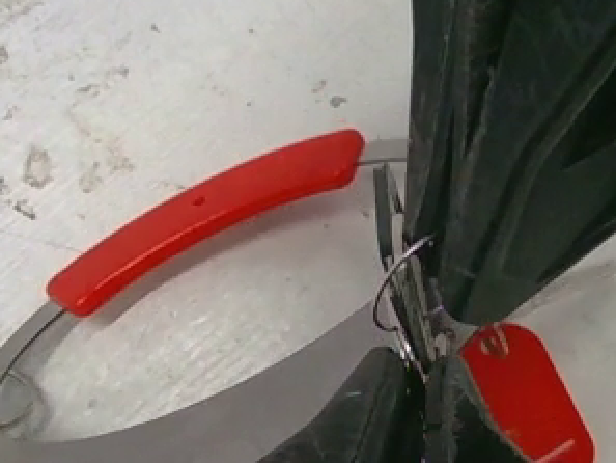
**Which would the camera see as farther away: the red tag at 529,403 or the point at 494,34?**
The red tag at 529,403

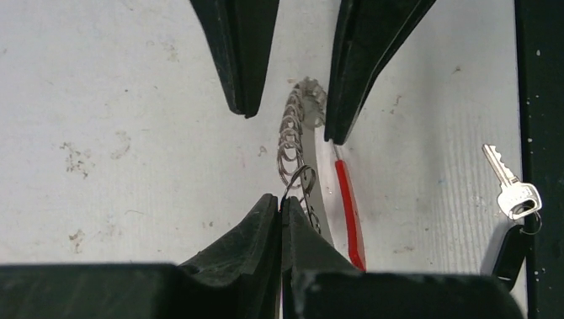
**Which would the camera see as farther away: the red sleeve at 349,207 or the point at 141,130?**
The point at 141,130

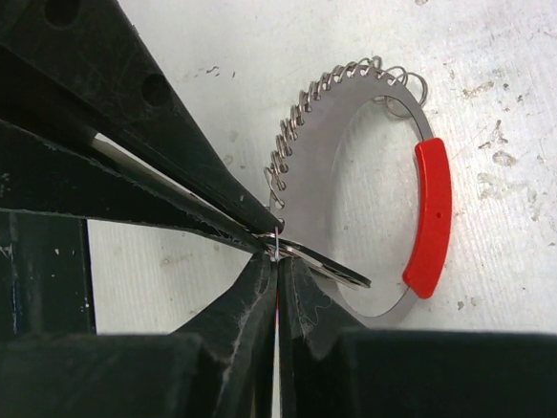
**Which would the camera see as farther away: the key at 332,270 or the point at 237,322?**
The key at 332,270

